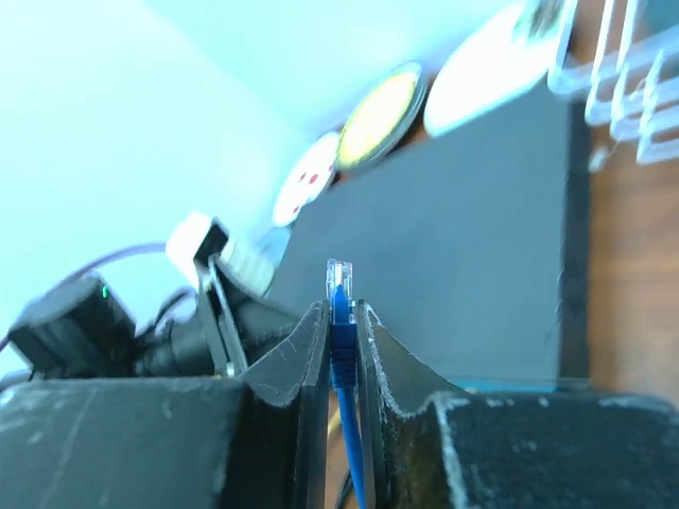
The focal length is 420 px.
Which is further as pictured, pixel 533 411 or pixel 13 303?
pixel 13 303

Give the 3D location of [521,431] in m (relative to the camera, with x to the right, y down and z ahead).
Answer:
(0.013, 0.013, 0.031)

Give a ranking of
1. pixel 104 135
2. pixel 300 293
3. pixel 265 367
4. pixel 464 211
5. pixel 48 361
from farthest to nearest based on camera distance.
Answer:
pixel 104 135
pixel 300 293
pixel 464 211
pixel 48 361
pixel 265 367

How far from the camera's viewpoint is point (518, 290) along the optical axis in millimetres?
291

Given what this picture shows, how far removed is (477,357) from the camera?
0.290 metres

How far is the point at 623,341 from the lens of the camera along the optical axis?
0.865 feet

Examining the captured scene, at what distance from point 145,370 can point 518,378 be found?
276 mm

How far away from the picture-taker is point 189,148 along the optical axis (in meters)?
0.815

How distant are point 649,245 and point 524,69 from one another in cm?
27.6

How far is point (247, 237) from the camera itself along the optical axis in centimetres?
87.4

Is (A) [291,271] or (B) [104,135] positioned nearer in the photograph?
(A) [291,271]

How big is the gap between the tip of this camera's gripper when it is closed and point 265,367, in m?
0.064

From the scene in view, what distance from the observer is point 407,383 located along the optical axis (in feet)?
0.254

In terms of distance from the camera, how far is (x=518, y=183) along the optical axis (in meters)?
0.338

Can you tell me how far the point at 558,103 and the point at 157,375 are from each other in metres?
0.395

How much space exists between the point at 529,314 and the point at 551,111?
183 mm

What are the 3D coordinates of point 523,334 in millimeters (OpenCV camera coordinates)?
(115, 48, 271)

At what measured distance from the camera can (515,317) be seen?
282 mm

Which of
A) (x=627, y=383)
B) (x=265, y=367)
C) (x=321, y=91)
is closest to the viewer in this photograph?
(x=265, y=367)

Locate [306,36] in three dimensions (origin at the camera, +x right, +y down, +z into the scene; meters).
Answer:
(-0.072, -0.382, 0.705)

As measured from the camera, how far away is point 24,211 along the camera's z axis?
0.656 m

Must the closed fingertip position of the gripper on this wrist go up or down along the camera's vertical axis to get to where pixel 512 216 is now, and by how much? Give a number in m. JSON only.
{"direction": "up", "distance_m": 0.053}

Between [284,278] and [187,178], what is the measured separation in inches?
13.79

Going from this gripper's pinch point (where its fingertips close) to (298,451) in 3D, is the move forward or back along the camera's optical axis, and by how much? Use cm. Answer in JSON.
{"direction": "back", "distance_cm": 9.6}

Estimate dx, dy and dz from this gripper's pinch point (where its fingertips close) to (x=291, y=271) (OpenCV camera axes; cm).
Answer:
(-8.0, -0.2, 45.3)

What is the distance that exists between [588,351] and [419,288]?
141 mm
